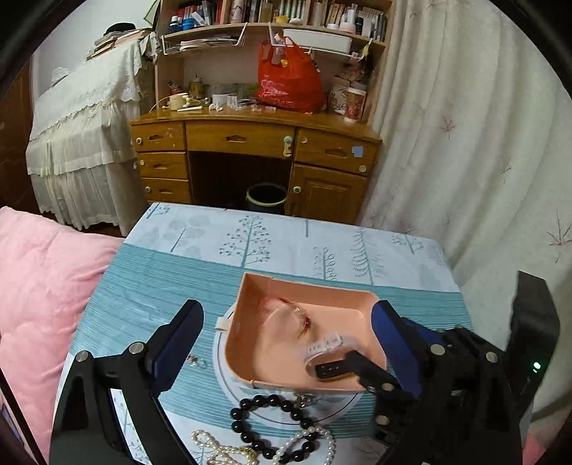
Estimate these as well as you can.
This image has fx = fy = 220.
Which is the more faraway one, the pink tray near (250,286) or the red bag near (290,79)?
The red bag.
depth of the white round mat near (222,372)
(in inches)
~8.6 inches.
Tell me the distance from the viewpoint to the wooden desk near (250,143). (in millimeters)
~846 millimeters.
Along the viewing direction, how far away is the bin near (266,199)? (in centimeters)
~126.0 centimeters.
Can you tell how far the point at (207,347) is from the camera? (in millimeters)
~238 millimeters.
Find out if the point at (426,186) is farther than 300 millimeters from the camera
Yes.
